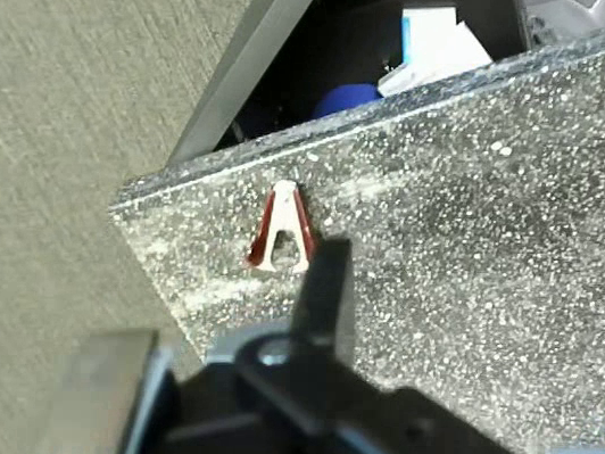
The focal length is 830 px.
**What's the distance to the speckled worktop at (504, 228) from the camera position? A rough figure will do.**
Around 534 mm

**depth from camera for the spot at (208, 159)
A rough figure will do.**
Around 572 mm

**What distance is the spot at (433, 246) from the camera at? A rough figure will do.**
Around 550 mm

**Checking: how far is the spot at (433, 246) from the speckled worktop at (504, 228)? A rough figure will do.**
Around 49 mm

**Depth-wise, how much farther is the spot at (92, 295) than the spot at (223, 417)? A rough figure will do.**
Around 1595 mm

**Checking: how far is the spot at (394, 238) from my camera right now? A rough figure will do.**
Around 552 mm

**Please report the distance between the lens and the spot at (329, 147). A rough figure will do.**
Around 523 mm

